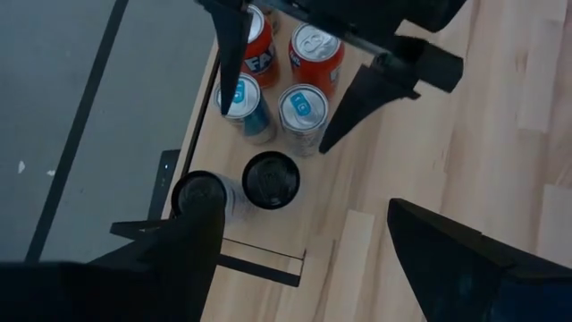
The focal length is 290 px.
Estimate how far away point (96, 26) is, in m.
1.54
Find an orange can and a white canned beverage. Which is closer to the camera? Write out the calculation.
Orange can: pixel (261, 67), depth ≈ 37.5 cm
White canned beverage: pixel (248, 115), depth ≈ 30.4 cm
Compare the depths: 30.4 < 37.5
Closer to the camera: white canned beverage
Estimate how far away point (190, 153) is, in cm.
45.9
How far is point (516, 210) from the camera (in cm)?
42.7
